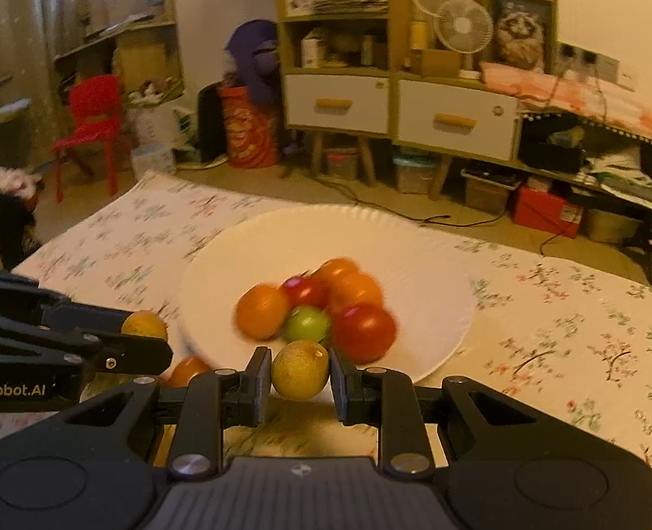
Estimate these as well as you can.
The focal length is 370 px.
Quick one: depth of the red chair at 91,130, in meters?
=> Approximately 1.305 meters.
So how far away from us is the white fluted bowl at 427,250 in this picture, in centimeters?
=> Somewhere near 29.8 centimeters.
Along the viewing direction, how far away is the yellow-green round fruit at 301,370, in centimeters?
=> That's 13.5 centimeters.
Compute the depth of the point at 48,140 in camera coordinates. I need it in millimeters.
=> It's 1683 millimeters away.
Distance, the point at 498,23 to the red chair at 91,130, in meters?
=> Roughly 1.652 meters in a straight line.
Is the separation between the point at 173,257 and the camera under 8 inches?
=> No.
